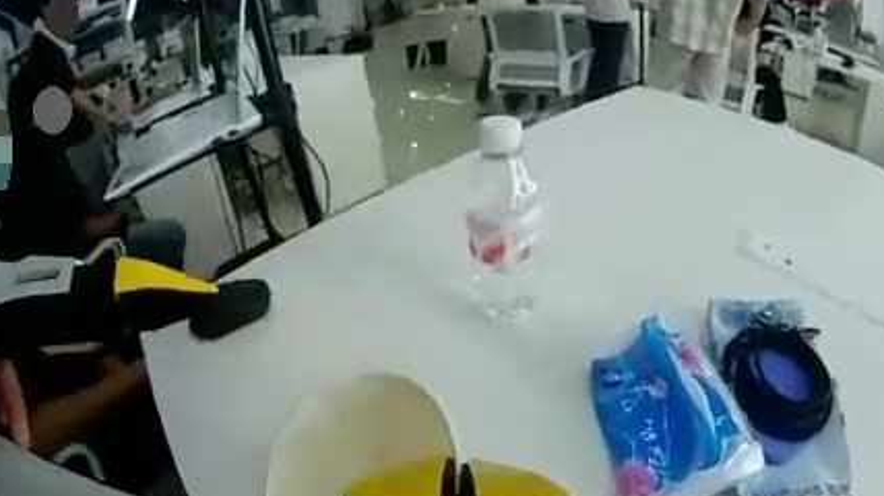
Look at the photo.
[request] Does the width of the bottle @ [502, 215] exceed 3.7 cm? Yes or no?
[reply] yes
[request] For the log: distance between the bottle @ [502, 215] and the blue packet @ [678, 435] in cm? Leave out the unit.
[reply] 19.9
